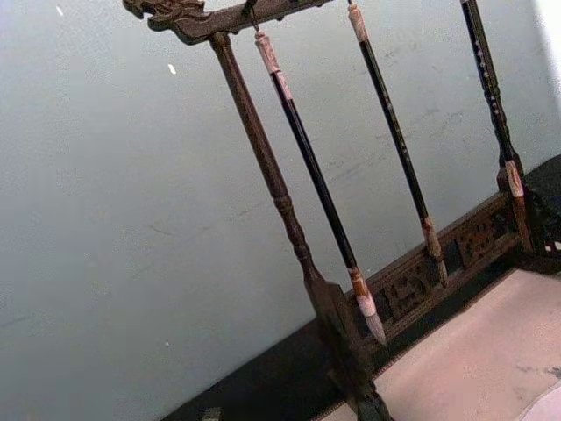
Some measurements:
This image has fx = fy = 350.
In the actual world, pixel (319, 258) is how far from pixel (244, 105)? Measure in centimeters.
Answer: About 27.2 cm.
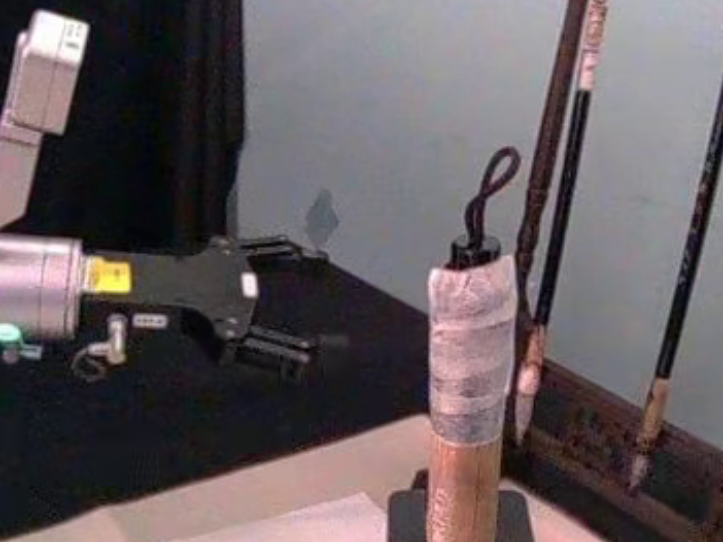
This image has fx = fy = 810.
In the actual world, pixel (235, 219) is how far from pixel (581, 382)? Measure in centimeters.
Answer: About 78.1 cm.
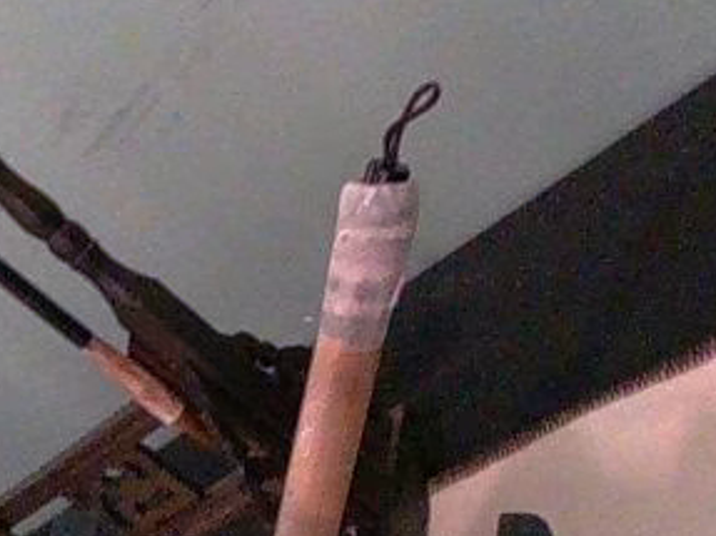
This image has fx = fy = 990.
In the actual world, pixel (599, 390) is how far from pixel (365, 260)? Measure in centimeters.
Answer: About 17.5 cm.
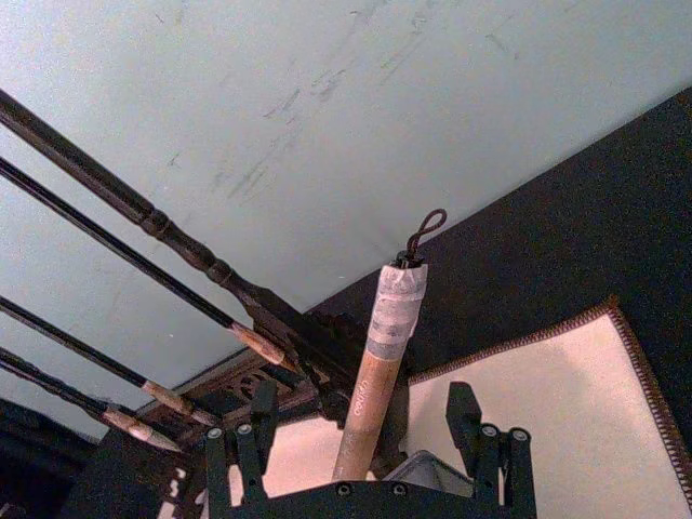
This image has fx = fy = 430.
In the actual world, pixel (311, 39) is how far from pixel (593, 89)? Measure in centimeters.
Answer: About 20.8 cm.
